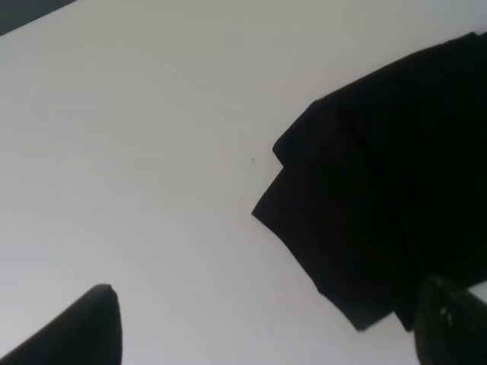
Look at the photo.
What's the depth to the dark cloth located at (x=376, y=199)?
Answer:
~0.334 meters
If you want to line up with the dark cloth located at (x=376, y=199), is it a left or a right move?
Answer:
right
